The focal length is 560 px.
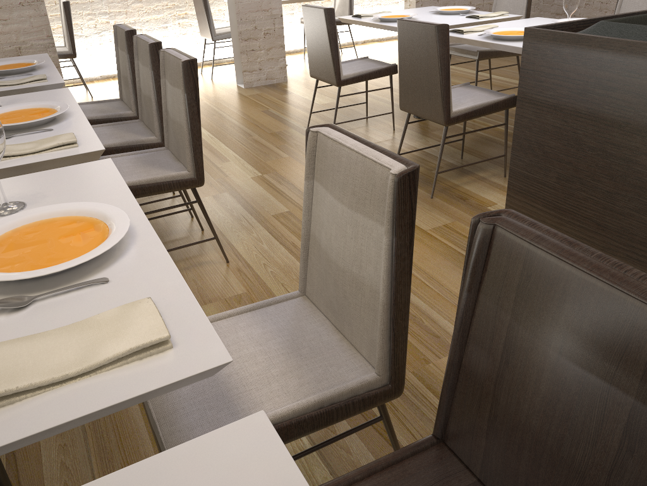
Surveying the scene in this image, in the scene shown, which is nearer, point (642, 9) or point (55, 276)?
point (55, 276)

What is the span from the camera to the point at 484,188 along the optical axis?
3.15m

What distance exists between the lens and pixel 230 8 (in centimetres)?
552

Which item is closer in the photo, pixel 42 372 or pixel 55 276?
pixel 42 372

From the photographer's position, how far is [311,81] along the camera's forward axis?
5.79 m

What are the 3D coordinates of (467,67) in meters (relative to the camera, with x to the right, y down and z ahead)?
(1.56, -1.65, 6.09)

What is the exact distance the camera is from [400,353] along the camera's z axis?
116 cm

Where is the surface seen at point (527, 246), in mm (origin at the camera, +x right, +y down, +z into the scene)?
(282, 37, 773)

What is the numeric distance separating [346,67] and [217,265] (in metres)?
2.09

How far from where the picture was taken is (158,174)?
90.1 inches

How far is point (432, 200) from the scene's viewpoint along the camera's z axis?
304 cm

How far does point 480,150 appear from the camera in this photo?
12.2 feet

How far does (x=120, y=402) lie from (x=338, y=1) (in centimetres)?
671

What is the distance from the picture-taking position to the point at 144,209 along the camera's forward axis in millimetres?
3108

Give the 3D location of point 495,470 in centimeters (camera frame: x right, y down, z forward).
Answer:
(28, 40, 90)

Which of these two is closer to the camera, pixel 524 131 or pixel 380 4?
pixel 524 131

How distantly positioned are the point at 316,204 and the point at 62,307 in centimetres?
61

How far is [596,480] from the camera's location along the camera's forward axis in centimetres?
73

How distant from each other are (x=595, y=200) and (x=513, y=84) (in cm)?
372

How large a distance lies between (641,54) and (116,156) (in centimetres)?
205

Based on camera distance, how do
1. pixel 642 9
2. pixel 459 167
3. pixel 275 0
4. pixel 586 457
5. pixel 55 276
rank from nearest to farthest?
pixel 586 457 → pixel 55 276 → pixel 459 167 → pixel 642 9 → pixel 275 0

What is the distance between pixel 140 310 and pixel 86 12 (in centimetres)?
615

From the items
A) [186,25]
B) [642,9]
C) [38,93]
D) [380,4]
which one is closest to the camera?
[38,93]
